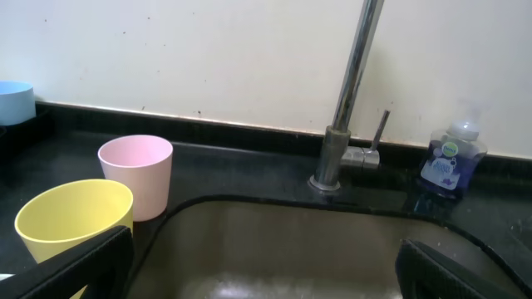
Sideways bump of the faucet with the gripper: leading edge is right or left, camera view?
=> Right.
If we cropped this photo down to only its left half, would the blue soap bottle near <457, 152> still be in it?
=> No.
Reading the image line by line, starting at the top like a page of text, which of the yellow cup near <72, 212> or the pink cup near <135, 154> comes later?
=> The yellow cup.
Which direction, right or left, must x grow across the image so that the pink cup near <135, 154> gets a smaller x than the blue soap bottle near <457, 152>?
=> Right.
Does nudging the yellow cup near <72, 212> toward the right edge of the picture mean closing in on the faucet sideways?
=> Yes.
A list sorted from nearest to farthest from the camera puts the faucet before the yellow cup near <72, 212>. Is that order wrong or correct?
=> Wrong.
